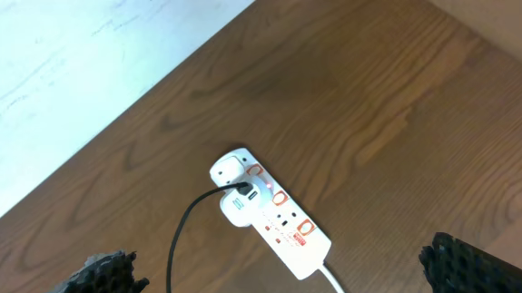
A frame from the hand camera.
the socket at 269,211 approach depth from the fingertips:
27.6 centimetres.
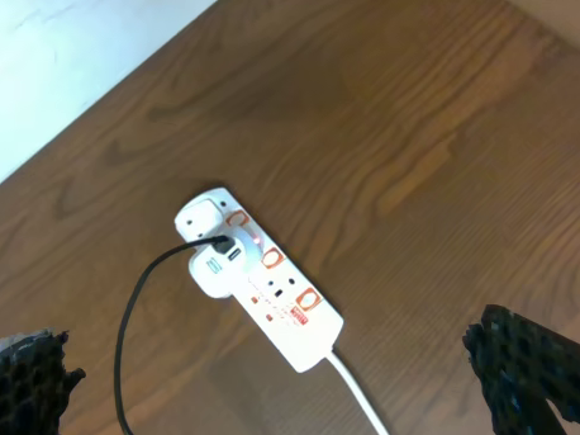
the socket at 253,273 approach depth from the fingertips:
27.7 centimetres.
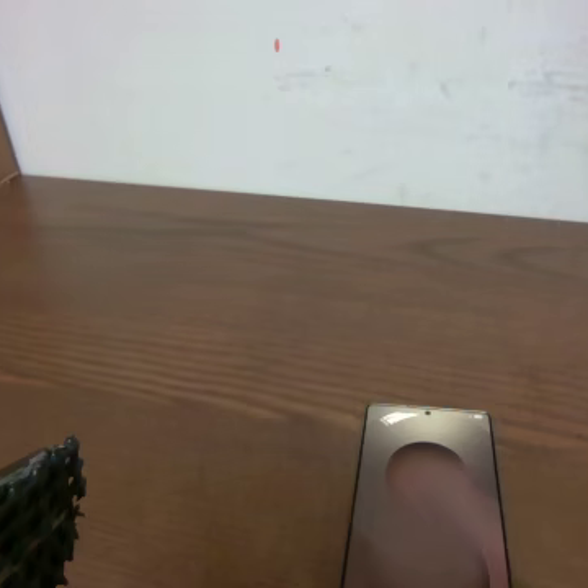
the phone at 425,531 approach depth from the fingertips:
11.9 centimetres.
